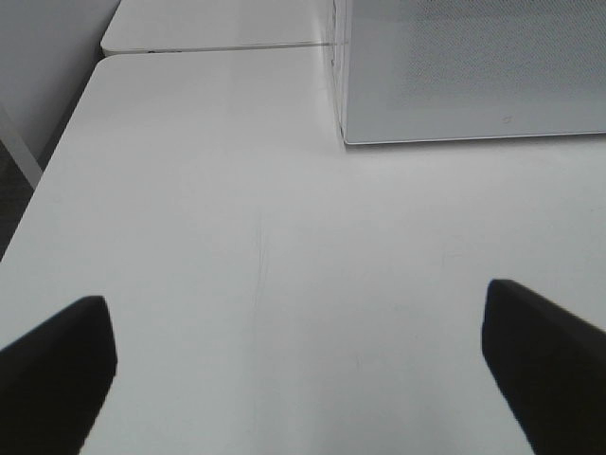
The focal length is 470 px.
offset to the microwave located at [428, 70], gripper frame: right 130 mm, up 34 mm, forward 373 mm
